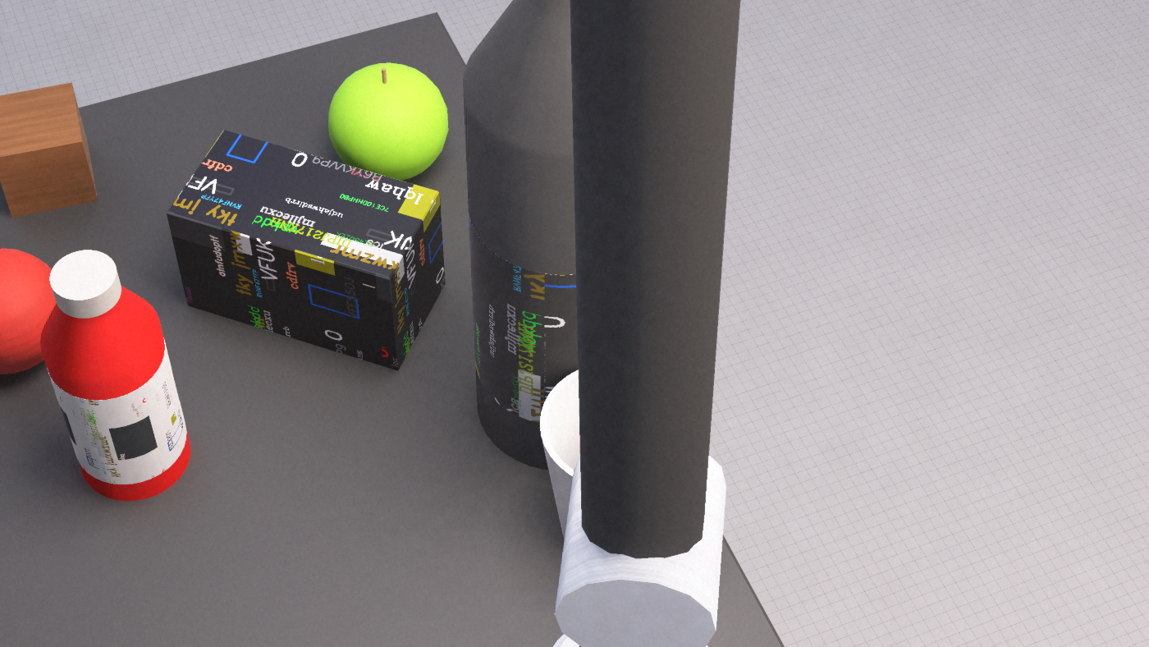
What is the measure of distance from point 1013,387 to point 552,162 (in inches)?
42.70

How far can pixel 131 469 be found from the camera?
0.94 metres

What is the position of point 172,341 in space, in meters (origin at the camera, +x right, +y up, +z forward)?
(-0.216, -0.010, 1.021)

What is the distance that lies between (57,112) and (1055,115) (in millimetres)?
1249

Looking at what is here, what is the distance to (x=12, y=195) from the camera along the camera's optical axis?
1063 mm

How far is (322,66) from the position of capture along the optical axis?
1156 millimetres

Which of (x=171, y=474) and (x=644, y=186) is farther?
(x=171, y=474)

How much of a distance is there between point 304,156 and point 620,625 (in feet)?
1.20

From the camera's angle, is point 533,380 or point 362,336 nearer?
point 533,380

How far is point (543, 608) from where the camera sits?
0.92 m

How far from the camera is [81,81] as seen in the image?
2.02 m

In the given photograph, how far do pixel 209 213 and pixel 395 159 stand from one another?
0.13 meters

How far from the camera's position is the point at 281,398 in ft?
3.27

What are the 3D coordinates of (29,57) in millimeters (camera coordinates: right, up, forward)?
(-589, 287, 2047)

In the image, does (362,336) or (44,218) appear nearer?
(362,336)

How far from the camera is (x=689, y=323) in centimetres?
62.3

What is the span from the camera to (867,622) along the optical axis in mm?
1624
